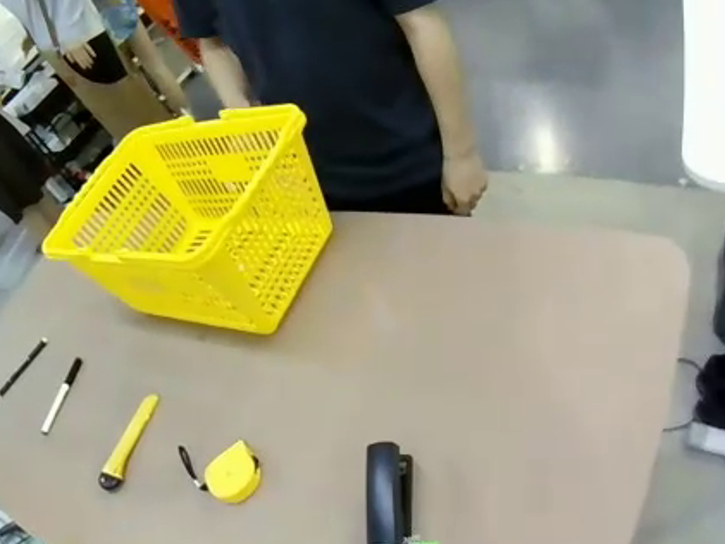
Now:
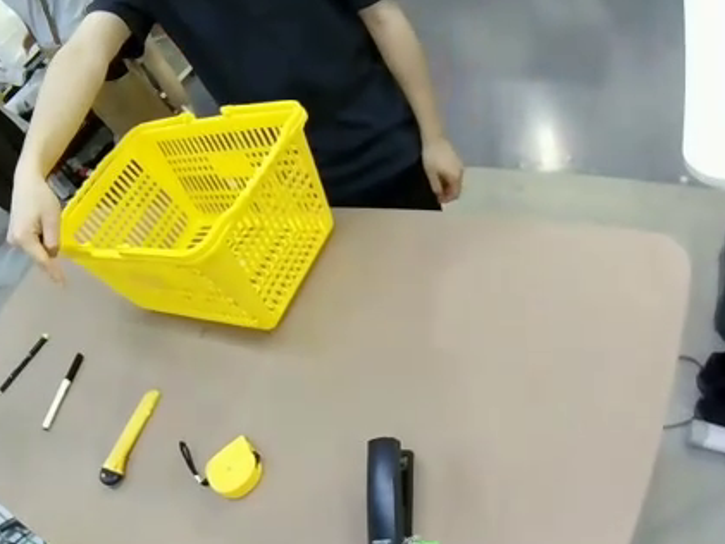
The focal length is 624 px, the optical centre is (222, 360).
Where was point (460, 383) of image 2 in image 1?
[459, 387]
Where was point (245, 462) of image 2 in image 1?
[244, 466]
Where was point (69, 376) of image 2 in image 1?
[68, 380]
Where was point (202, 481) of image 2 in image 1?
[201, 485]
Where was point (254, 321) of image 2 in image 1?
[252, 325]
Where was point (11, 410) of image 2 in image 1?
[10, 414]
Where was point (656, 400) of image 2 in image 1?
[656, 404]
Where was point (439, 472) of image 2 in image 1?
[439, 477]
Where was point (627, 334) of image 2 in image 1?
[626, 338]
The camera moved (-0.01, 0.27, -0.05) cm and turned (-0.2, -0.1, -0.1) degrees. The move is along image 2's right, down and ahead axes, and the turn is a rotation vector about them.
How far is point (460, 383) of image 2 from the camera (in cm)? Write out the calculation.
Match in image 1: (459, 387)
Lens distortion: too large to triangulate
Depth ~ 60.3 cm
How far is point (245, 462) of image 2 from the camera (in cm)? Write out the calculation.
Match in image 1: (244, 466)
Lens distortion: small
Corrected for the turn = (244, 466) rotated by (0.2, 0.1, 0.1) degrees = (245, 464)
Disparity in y = 464 - 462 = 2 px, too small to triangulate
Depth ~ 66.7 cm
